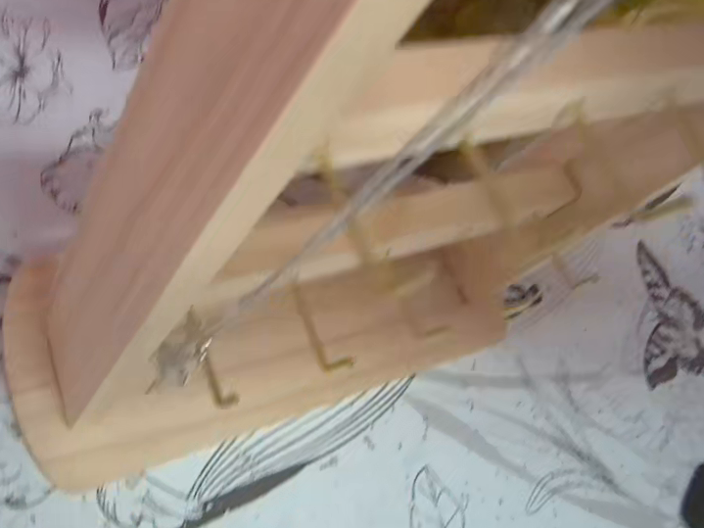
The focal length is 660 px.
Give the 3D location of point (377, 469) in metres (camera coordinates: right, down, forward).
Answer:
(0.007, 0.085, 0.315)

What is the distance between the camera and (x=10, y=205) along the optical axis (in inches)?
10.25

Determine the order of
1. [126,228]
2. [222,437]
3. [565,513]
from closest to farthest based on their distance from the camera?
[126,228], [222,437], [565,513]

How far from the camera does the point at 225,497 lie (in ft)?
0.896

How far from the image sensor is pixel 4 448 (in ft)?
0.764

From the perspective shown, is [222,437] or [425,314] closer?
[222,437]

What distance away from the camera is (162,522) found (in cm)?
25.6

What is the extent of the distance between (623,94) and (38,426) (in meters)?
0.214

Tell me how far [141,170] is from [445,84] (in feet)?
0.231

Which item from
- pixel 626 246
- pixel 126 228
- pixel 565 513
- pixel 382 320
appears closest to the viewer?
pixel 126 228

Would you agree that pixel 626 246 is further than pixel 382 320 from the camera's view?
Yes

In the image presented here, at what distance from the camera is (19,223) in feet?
0.853

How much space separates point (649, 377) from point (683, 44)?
10.48 inches

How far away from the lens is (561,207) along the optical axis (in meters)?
0.302

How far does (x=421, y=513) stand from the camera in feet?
1.048

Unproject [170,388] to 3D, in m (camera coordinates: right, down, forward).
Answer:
(-0.074, 0.046, 0.259)

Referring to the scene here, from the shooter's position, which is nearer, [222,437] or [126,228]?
[126,228]

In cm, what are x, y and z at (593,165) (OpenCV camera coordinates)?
(9.3, -3.9, 29.2)

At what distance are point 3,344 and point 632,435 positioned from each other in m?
0.330

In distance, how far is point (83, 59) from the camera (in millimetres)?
301

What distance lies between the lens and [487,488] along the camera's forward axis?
13.52 inches

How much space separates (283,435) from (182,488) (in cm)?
5.0

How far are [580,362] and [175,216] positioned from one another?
0.318m
